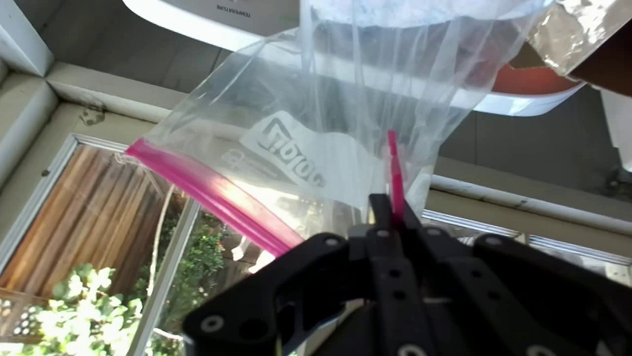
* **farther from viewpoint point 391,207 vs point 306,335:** point 391,207
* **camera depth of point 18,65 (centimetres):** 59.3
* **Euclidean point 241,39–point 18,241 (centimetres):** 50.2
